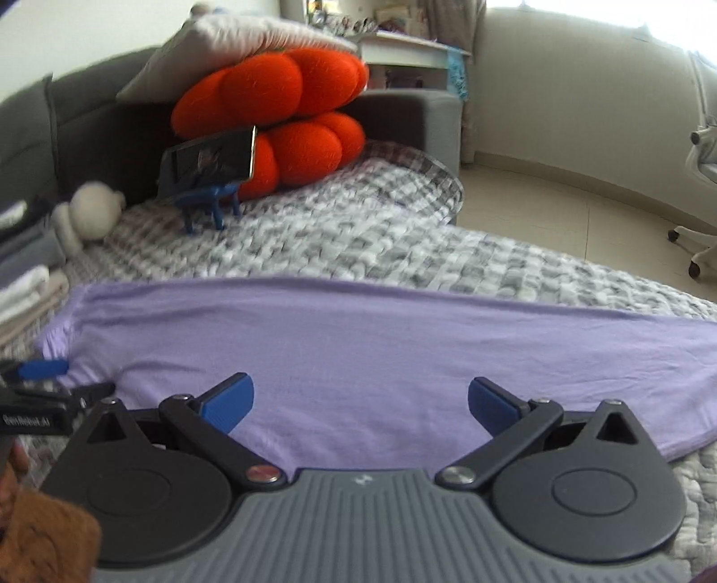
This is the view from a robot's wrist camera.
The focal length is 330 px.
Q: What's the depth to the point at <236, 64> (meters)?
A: about 0.432 meters
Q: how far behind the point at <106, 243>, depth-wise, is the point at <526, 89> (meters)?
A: about 0.997 meters
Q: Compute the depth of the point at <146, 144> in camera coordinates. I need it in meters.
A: about 0.565 meters
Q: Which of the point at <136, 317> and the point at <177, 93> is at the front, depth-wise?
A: the point at <136, 317>
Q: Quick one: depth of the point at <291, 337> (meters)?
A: about 0.209 meters
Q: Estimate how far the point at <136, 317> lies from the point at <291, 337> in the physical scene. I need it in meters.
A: about 0.151 meters
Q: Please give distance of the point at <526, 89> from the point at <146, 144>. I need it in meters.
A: about 1.870 meters
